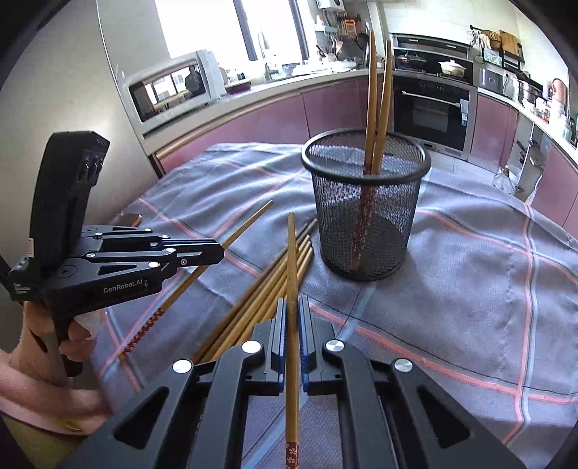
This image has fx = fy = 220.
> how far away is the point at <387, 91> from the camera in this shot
13.1 cm
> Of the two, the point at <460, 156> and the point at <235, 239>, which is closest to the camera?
the point at <235, 239>
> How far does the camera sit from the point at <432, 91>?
131.5 cm
